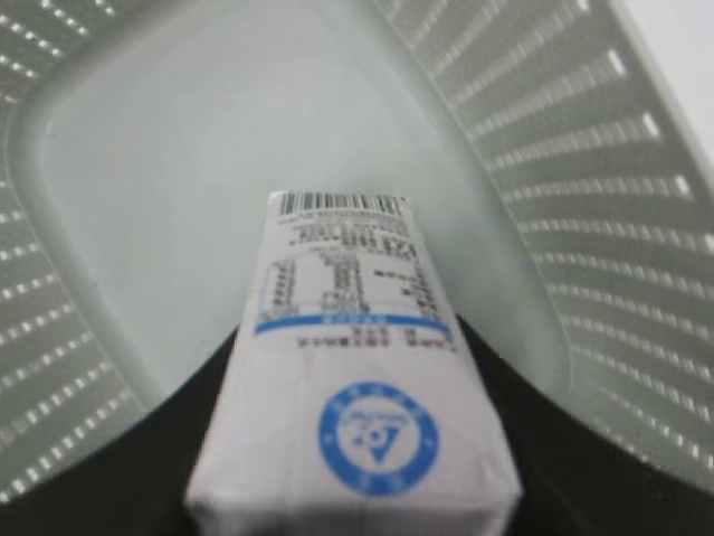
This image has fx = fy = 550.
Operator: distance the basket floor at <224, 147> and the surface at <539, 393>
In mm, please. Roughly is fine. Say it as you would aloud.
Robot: one hundred thirteen millimetres
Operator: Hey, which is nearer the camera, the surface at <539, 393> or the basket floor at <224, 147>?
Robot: the surface at <539, 393>
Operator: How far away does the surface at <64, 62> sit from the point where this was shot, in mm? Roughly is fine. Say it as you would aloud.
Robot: one hundred sixty-one millimetres
